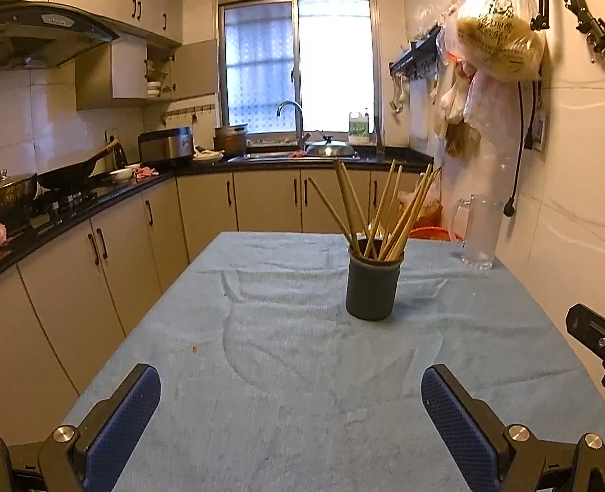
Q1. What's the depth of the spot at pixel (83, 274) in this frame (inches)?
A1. 37 inches.

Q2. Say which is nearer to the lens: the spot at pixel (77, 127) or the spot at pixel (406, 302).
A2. It's the spot at pixel (406, 302).

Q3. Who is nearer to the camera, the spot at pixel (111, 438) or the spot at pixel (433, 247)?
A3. Pretty sure it's the spot at pixel (111, 438).

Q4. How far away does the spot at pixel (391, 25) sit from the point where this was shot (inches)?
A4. Maybe 67 inches.

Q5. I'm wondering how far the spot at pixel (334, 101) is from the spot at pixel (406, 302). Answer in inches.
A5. Around 76 inches, point to point.

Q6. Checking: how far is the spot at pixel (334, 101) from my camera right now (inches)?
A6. I'd say 81 inches.

